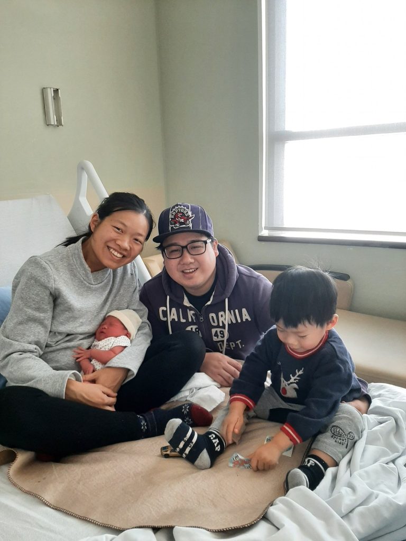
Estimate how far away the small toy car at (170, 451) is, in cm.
113.4
